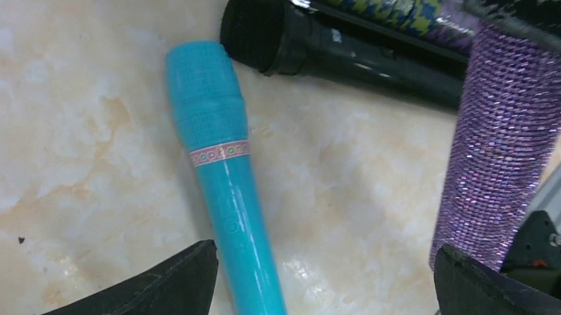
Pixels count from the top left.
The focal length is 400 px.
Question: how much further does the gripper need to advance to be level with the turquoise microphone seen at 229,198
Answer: The turquoise microphone seen at 229,198 is 7.6 centimeters ahead.

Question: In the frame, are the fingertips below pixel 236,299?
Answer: No.

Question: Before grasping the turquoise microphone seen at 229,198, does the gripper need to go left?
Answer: Yes

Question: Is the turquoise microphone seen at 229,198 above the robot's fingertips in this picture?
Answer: Yes.

